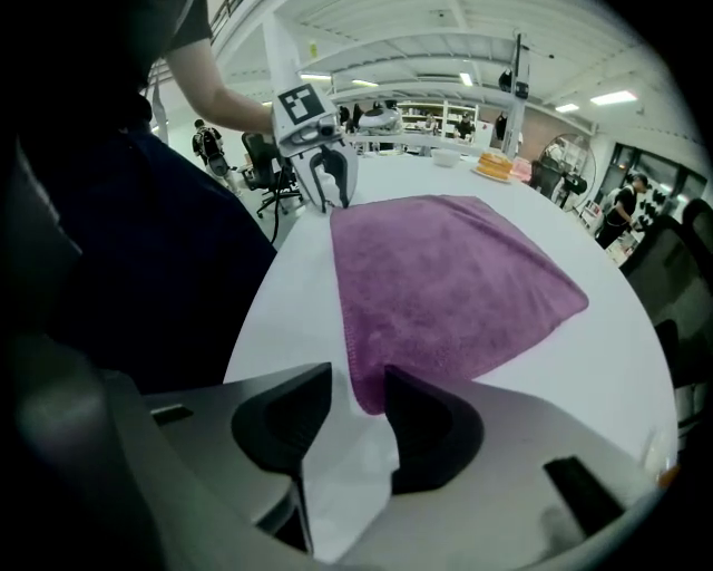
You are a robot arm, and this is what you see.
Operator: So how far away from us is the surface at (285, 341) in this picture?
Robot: about 13.2 centimeters
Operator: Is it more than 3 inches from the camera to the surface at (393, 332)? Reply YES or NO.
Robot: YES
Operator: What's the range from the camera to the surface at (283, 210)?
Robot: about 207.7 centimeters
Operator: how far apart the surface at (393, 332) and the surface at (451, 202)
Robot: about 27.7 centimeters
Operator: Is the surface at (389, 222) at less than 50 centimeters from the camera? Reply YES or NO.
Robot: YES
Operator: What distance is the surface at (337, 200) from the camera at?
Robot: about 30.7 centimeters
